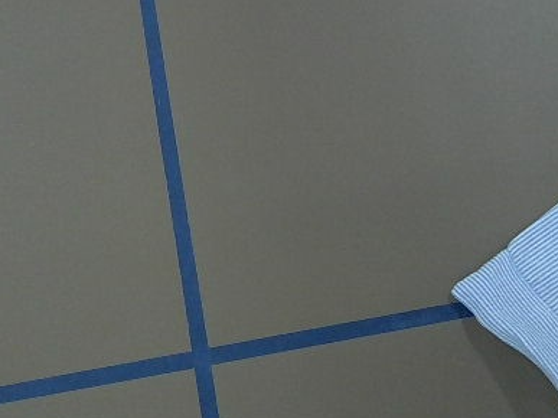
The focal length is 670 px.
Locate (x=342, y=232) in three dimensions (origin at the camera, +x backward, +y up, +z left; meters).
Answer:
(-0.414, -0.015, -0.039)

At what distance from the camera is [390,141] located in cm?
42.6

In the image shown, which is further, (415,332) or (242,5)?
(242,5)

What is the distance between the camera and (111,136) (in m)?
0.426

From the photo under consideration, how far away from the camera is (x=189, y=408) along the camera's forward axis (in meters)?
0.392

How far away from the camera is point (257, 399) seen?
39.4 cm

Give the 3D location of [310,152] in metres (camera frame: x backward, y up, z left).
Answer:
(-0.424, 0.036, -0.020)

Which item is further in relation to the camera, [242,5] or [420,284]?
[242,5]

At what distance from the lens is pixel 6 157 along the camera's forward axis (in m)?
0.423

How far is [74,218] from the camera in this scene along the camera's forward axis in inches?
16.34

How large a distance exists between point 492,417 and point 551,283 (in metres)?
0.085

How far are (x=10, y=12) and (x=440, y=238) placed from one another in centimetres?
31.9

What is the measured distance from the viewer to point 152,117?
0.429 m

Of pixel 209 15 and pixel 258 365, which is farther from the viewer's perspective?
pixel 209 15

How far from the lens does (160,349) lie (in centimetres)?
39.9

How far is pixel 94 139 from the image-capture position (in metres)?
0.426

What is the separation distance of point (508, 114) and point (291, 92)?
0.456 ft

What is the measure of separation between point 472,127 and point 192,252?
0.635 feet

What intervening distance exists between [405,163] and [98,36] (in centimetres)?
21.8

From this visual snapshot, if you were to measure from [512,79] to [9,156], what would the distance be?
0.327 meters

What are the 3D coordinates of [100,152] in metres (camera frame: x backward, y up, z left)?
(-0.424, 0.036, 0.114)
